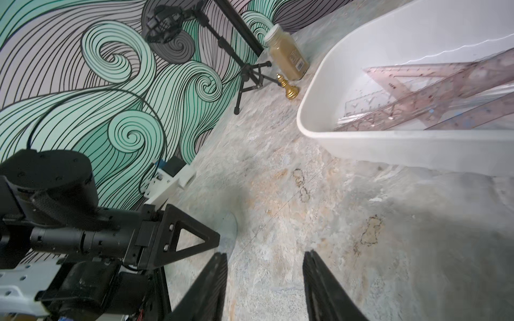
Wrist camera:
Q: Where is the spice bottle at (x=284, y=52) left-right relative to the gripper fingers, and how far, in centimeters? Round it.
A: Right 4 centimeters
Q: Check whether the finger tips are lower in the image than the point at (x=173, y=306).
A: No
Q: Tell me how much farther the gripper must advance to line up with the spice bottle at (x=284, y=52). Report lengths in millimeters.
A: 353 millimeters
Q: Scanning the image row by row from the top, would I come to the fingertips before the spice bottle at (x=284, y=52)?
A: No
